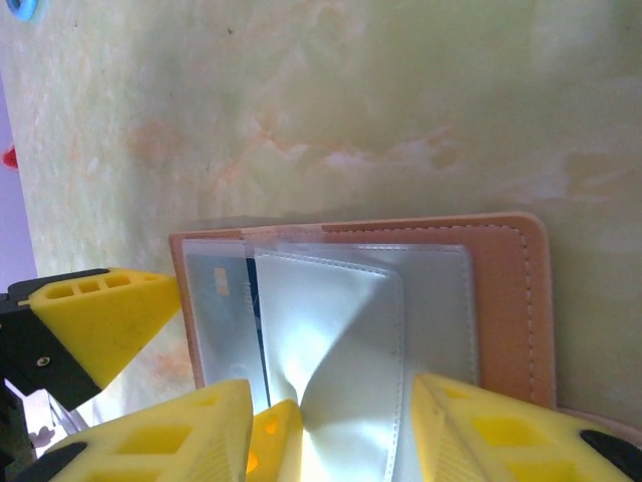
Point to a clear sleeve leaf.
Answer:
(331, 321)

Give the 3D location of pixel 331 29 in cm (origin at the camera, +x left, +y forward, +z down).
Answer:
(-0.2, 10.9, -5.9)

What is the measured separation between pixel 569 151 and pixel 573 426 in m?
0.049

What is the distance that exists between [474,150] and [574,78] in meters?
0.022

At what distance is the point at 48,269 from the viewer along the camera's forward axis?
445 millimetres

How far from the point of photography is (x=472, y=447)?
0.196 feet

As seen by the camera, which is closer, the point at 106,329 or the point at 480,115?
the point at 480,115

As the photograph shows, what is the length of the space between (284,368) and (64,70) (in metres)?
0.286

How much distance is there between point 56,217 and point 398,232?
393 millimetres

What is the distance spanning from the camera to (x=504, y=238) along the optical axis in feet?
0.271

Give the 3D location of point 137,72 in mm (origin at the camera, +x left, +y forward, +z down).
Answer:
(96, 200, -87)

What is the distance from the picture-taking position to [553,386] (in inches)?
3.17

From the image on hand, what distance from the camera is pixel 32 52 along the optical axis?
341mm

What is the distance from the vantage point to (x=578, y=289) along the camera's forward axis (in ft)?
0.249

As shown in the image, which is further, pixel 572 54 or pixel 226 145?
pixel 226 145

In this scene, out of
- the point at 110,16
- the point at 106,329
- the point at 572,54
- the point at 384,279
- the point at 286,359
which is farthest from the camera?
the point at 110,16

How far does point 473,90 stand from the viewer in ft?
0.276

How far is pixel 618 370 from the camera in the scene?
0.073 meters
